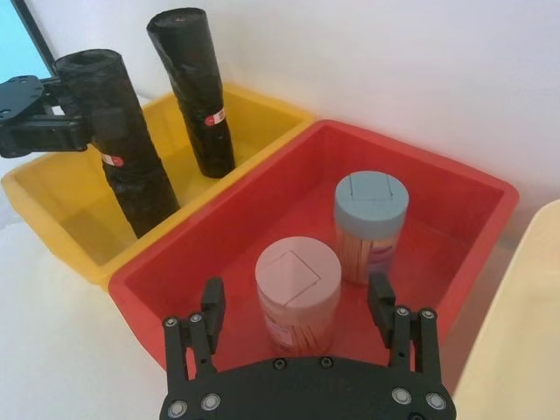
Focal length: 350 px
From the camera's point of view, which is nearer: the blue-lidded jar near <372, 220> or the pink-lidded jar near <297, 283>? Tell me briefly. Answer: The pink-lidded jar is closest.
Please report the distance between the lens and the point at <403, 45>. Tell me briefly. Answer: 26.5 centimeters or so.
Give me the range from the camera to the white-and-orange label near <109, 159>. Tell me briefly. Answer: Around 26.8 centimeters.
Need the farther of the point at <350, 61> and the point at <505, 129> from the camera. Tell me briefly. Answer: the point at <350, 61>
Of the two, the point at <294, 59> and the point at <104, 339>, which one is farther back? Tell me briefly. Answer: That's the point at <294, 59>.
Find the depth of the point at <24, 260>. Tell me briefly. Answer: Approximately 31.9 centimeters.
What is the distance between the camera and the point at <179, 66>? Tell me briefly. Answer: 28.8 centimeters.
